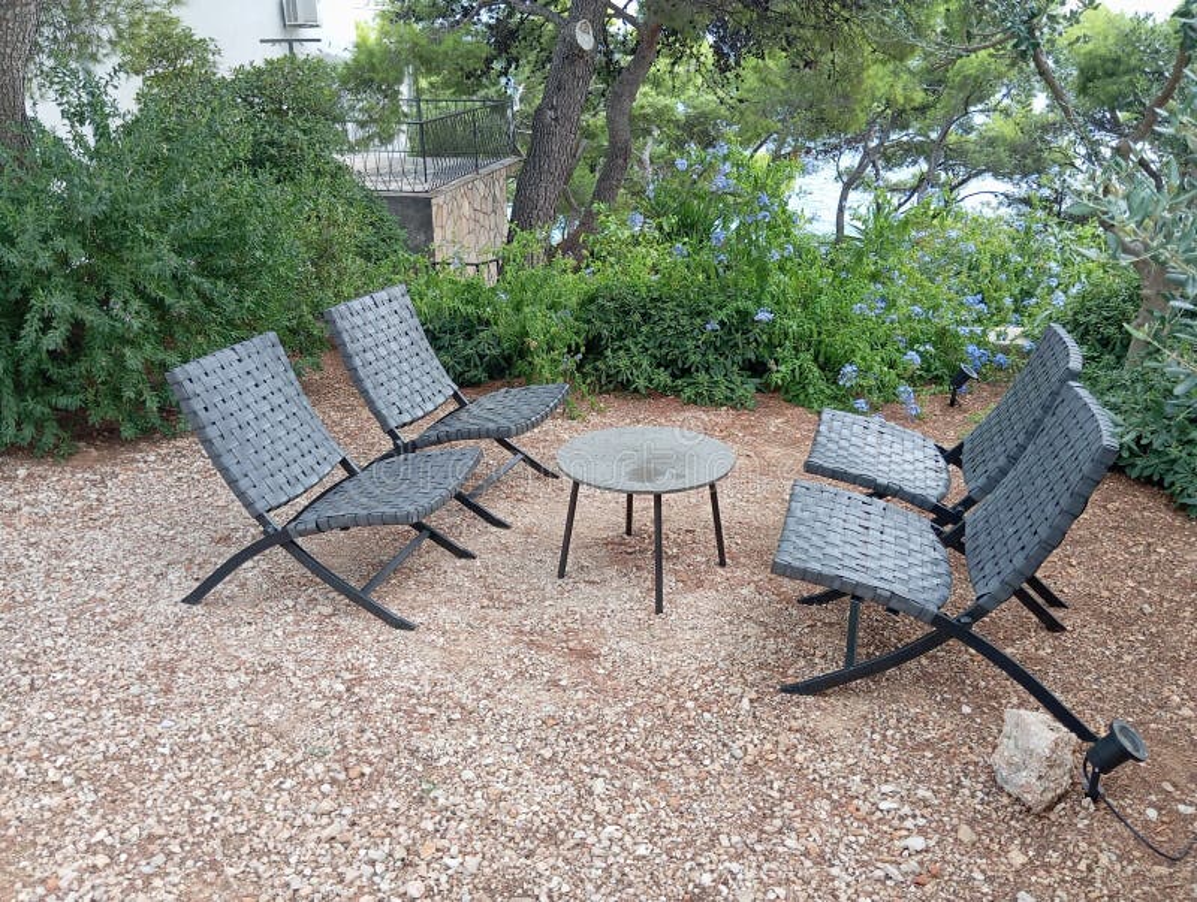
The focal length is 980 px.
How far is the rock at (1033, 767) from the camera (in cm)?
256.6
